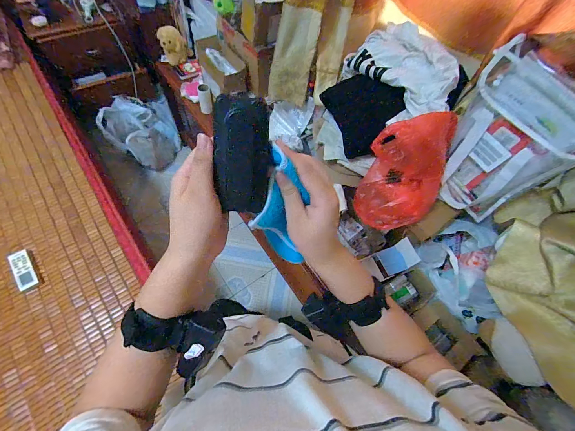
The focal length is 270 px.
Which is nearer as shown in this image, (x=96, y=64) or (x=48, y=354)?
(x=48, y=354)

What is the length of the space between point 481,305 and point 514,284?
0.097m

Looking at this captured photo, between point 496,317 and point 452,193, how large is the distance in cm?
30.4

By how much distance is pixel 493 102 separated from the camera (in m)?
0.579

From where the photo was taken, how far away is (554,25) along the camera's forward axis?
1.647 ft

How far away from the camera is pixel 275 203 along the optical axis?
0.928ft

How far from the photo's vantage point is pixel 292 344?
0.336 m

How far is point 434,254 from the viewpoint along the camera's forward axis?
2.395 ft

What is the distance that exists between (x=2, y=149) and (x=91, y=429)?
4.102 ft

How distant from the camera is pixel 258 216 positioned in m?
0.278

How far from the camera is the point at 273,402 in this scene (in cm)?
24.7

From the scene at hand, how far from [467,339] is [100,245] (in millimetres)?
1055

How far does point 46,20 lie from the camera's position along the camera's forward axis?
4.336 ft

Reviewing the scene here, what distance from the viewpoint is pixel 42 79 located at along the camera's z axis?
3.827 feet

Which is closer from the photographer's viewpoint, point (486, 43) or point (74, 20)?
point (486, 43)

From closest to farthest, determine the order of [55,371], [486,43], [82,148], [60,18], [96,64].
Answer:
1. [486,43]
2. [55,371]
3. [82,148]
4. [60,18]
5. [96,64]

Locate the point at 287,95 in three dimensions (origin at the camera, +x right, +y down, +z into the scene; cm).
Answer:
(0.1, -36.0, 82.2)

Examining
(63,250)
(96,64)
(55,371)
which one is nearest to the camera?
(55,371)

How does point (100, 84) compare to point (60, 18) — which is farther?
point (100, 84)

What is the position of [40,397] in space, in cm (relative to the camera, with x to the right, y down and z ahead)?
(-60.6, 44.9, 67.5)

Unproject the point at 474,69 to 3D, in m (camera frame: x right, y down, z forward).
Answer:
(0.441, -0.344, 0.648)

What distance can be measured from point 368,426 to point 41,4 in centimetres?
202.9

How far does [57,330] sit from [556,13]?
1.329m
